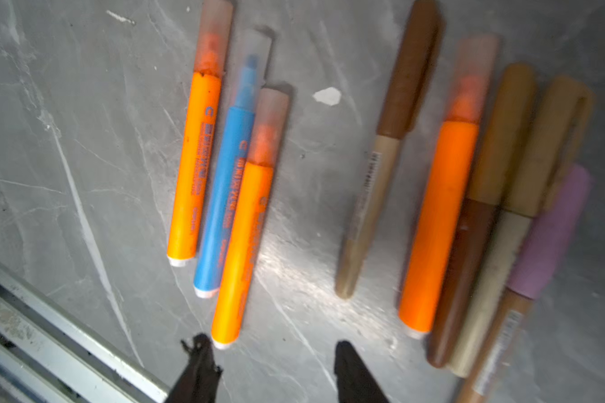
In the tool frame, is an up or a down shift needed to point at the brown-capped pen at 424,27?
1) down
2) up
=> 2
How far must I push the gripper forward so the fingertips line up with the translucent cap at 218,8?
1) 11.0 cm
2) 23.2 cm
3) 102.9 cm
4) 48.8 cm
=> 1
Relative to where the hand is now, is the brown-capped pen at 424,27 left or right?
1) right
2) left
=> 1
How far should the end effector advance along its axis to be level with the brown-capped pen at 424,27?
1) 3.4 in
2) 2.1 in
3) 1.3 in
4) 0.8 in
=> 1
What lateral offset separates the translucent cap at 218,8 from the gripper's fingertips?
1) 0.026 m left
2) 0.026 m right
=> 1
